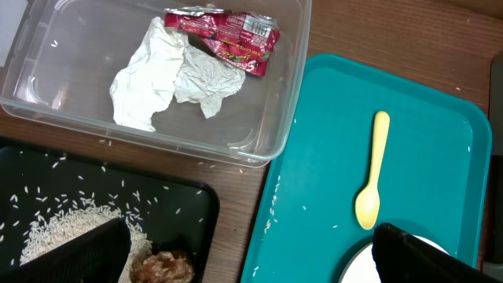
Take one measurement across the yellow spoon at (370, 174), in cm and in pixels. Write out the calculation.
Real size: about 15.8 cm
Opposite edges: (364, 228), (378, 112)
Size in the image = sqrt((378 - 364)^2 + (228 - 112)^2) = 117 px
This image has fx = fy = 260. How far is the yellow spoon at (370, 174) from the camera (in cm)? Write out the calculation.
Distance from the camera = focal length * real size / size in the image = 260 * 15.8 / 117 = 35.1 cm
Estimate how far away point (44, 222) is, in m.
0.28
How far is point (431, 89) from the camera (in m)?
0.36
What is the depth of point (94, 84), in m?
0.31
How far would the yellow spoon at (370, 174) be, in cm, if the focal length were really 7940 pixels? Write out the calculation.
Distance from the camera = focal length * real size / size in the image = 7940 * 15.8 / 117 = 1072.2 cm
